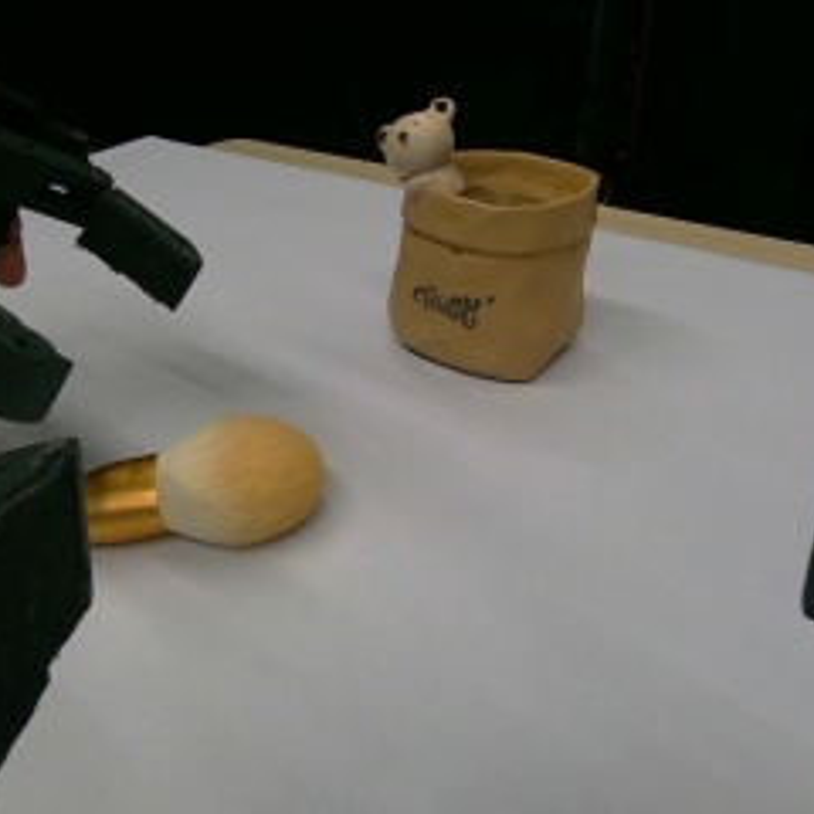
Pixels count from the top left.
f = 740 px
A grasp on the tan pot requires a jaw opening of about 7.3 centimetres.
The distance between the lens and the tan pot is 29.0 centimetres.
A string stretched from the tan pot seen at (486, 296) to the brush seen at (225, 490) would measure 13.0 centimetres.
